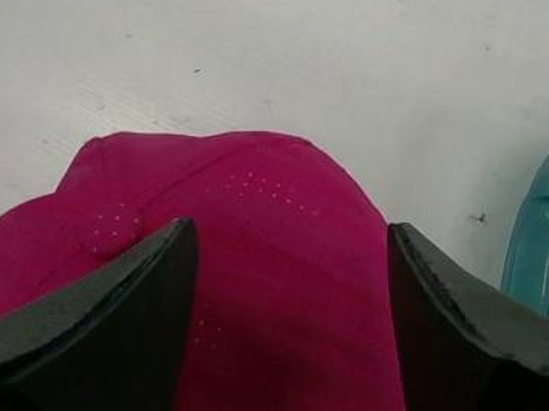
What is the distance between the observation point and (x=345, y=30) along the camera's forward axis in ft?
1.339

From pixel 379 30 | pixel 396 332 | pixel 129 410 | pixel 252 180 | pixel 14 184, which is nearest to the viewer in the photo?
pixel 129 410

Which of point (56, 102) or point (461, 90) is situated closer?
point (56, 102)

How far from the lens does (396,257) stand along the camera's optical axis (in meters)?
0.132

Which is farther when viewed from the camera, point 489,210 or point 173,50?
point 489,210

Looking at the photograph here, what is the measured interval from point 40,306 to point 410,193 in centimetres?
33.9

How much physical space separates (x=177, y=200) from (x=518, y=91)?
35.7 centimetres

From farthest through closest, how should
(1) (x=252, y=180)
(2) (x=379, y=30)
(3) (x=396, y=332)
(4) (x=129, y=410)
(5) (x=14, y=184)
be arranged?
(2) (x=379, y=30), (5) (x=14, y=184), (1) (x=252, y=180), (3) (x=396, y=332), (4) (x=129, y=410)

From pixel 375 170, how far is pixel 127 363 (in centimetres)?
32.0

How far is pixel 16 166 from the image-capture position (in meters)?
0.362

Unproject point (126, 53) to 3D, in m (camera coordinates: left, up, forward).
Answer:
(0.092, 0.095, 0.379)

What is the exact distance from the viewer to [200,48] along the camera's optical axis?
1.273 ft

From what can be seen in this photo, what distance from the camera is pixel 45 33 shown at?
371 millimetres

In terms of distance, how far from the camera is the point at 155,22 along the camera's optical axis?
384 mm

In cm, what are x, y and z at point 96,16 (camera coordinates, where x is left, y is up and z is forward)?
(11.0, 11.8, 37.8)

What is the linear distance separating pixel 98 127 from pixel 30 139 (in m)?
0.039

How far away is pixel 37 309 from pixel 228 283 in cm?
7.1

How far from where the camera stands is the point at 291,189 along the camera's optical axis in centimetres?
16.2

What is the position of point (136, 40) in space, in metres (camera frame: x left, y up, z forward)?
(0.086, 0.104, 0.381)

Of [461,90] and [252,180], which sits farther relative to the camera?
[461,90]

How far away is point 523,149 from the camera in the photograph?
427 millimetres

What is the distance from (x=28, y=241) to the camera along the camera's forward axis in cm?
15.0
